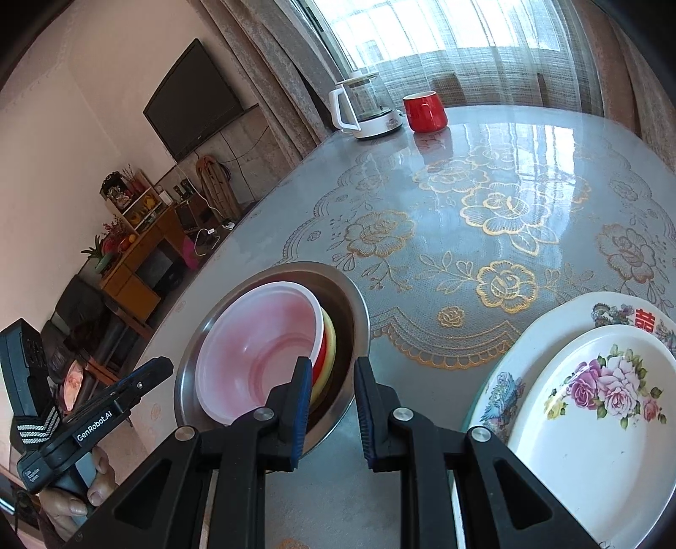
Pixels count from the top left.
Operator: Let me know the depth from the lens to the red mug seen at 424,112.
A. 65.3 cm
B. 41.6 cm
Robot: B
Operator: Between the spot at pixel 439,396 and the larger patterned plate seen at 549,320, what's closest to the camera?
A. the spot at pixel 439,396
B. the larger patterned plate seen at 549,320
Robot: B
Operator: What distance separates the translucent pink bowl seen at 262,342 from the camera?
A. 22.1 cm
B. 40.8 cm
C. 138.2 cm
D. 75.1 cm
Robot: A
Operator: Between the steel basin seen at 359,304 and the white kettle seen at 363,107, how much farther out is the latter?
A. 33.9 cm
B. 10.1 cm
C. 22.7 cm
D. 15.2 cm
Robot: A
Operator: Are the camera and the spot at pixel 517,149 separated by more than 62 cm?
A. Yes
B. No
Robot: B
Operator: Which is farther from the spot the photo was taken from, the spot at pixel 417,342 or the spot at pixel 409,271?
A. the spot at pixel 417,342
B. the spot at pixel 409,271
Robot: B
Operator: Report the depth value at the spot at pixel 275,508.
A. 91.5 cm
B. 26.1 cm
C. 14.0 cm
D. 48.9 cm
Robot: C
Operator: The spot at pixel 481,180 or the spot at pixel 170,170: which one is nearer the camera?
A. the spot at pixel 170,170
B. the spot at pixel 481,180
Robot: B
